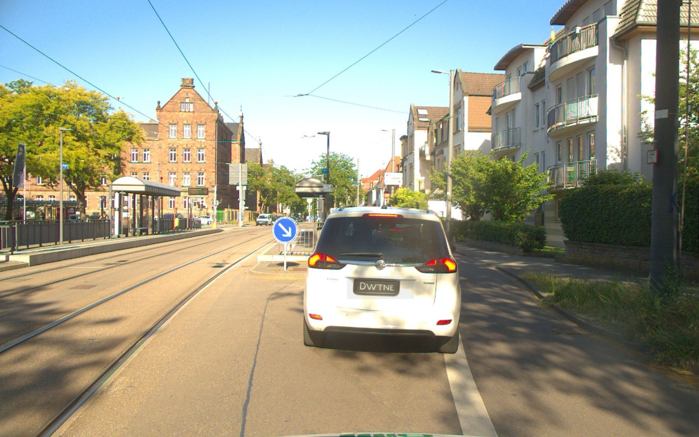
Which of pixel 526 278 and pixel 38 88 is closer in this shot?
pixel 526 278

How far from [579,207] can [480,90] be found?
112 feet

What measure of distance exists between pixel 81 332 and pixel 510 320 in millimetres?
6197

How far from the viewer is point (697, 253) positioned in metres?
12.8

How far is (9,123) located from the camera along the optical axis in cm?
5313

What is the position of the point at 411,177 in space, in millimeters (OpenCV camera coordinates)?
(6675, -4218, 69323)

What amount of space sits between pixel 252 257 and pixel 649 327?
16.0 meters

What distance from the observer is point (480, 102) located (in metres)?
50.0

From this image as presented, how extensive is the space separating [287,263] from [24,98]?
45.8m

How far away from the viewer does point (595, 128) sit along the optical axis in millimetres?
26075

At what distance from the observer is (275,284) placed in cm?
1294

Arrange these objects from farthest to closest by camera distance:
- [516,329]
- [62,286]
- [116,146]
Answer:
[116,146] > [62,286] > [516,329]

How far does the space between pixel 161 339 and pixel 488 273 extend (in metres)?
11.3

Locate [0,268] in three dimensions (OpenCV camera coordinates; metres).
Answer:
(-9.28, 1.35, 15.39)

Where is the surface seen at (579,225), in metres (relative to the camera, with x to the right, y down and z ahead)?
(6.98, 0.32, 18.33)

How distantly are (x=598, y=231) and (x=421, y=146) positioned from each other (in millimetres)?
50681

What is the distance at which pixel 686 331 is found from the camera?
664cm

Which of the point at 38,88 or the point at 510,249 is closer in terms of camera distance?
the point at 510,249

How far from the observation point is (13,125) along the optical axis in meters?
52.9

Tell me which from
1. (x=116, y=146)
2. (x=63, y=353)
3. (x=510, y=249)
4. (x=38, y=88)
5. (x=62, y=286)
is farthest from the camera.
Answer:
(x=116, y=146)

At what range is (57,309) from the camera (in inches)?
374

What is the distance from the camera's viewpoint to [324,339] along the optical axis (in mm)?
6276

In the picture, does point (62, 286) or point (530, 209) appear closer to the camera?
point (62, 286)
